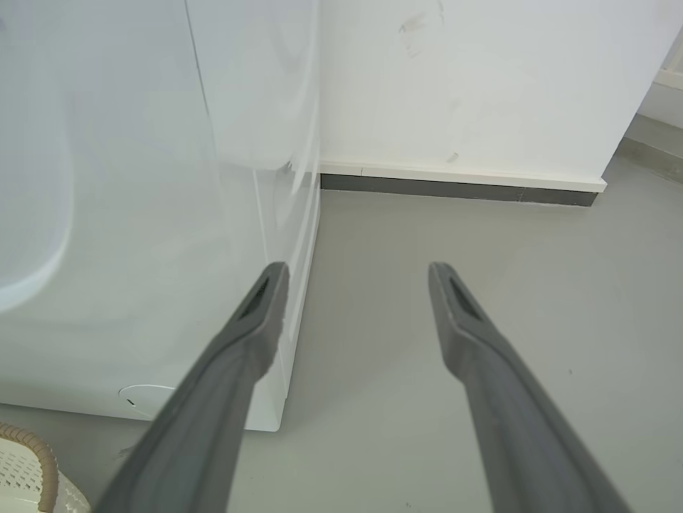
- distance camera the point at 370,260
Answer in cm.
- 70.6 cm.
- how far is it the point at 370,260 to the point at 97,426
Answer in cm.
- They're about 49.8 cm apart.
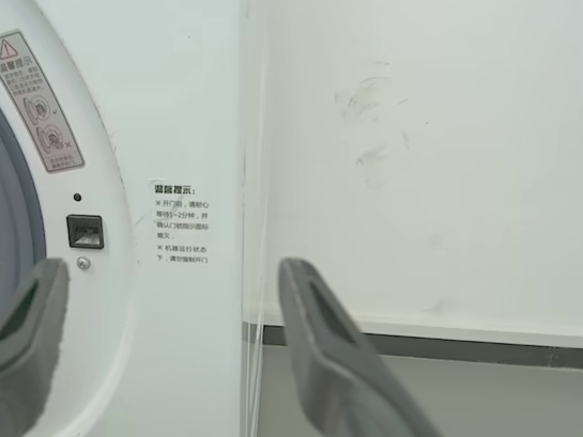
- distance camera the point at 522,343
Answer in cm.
- 99.6 cm.
- how far is it the point at 211,275 to the point at 171,114
Answer in cm.
- They're about 9.3 cm apart.
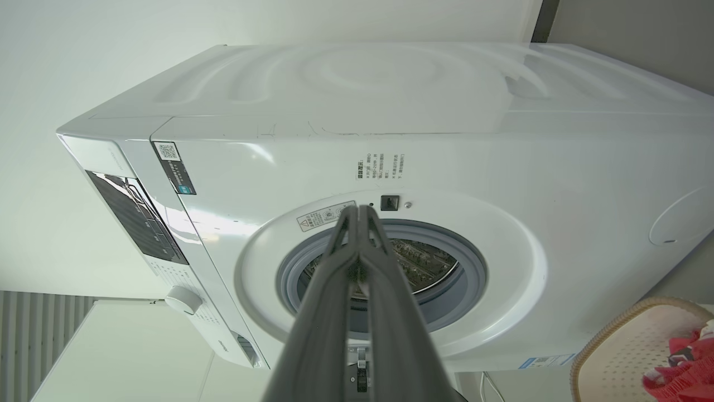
- distance camera the point at 490,358
Answer in cm.
- 58.8 cm.
- how far is it the point at 69,336 to the point at 232,223
Answer in cm.
- They're about 175.5 cm apart.
